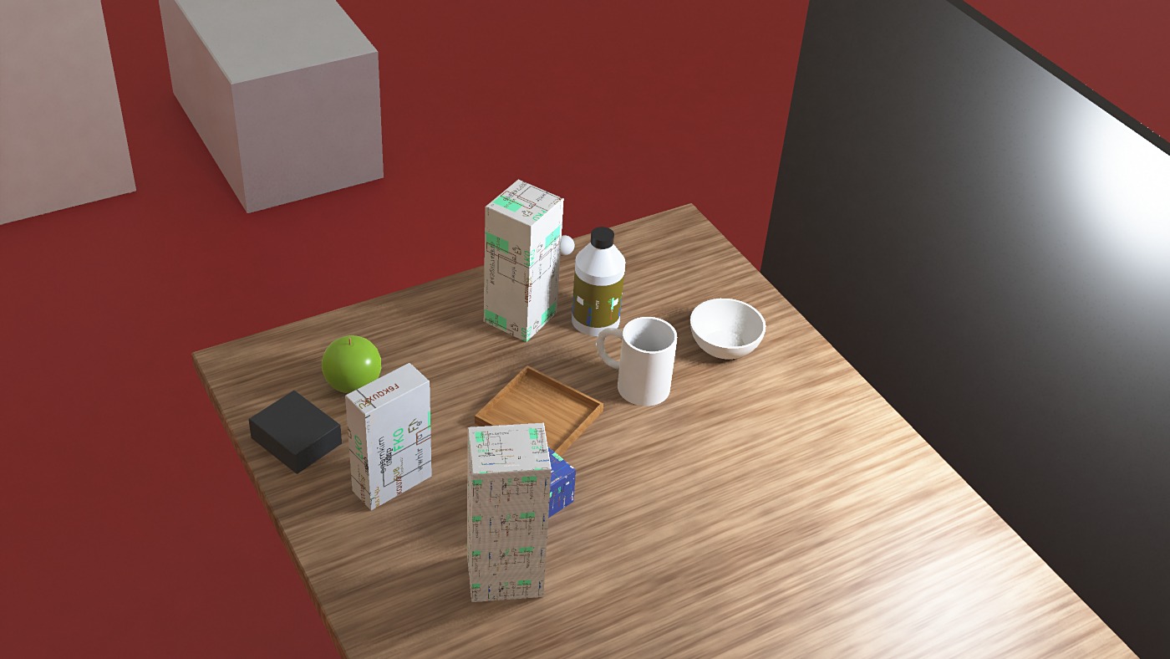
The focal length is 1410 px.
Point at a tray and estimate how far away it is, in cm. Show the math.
Pixel: (542, 406)
Edges: (498, 393), (580, 434)
Span in pixels = √((580 − 498)² + (434 − 393)²) = 92 px
Physical span ≈ 12.0 cm
Distance = focal length × physical span ÷ span in pixels = 1410 × 12.0 ÷ 92 = 183.9 cm
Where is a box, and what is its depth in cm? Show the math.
Pixel: (389, 435)
Edges: (348, 439), (430, 433)
Span in pixels = √((430 − 348)² + (439 − 433)²) = 82 px
Physical span ≈ 9.6 cm
Distance = focal length × physical span ÷ span in pixels = 1410 × 9.6 ÷ 82 = 165.1 cm
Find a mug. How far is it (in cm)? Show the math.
Pixel: (643, 360)
Edges: (628, 401), (639, 318)
Span in pixels = √((639 − 628)² + (401 − 318)²) = 84 px
Physical span ≈ 10.5 cm
Distance = focal length × physical span ÷ span in pixels = 1410 × 10.5 ÷ 84 = 176.2 cm
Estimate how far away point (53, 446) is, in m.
2.865
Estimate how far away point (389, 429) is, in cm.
156.8
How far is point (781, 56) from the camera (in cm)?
418.7
